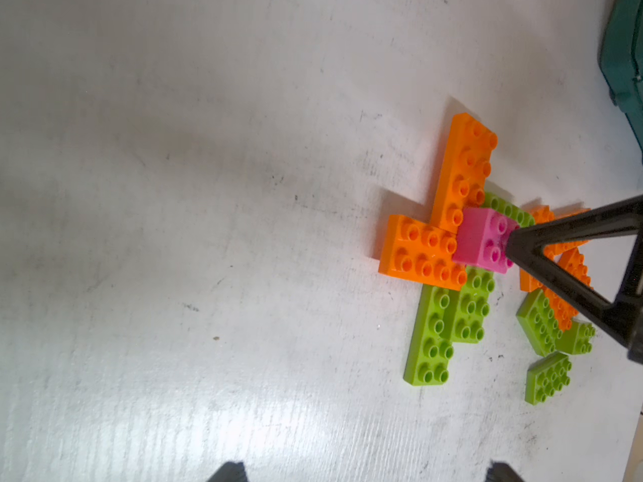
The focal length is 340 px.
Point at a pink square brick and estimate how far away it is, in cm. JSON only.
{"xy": [487, 228], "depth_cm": 19.3}
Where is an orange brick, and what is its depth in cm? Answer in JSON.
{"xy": [420, 247], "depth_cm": 19.0}
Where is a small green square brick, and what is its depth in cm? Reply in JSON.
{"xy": [547, 377], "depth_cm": 32.4}
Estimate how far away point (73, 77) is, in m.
0.113
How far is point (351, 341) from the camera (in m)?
0.199
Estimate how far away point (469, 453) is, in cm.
29.3
